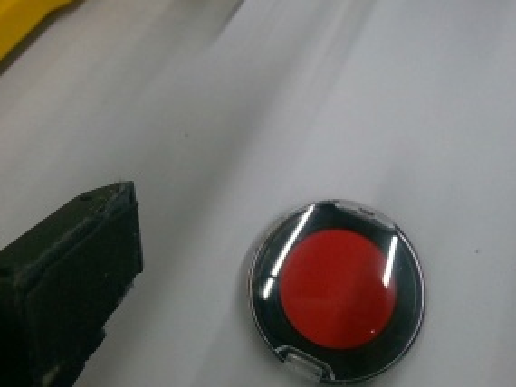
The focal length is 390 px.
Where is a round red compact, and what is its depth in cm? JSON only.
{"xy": [335, 273], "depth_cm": 13.9}
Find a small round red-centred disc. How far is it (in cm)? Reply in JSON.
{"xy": [337, 297], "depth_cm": 13.6}
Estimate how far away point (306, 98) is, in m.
0.182
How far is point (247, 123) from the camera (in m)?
0.175
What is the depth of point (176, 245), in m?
0.152
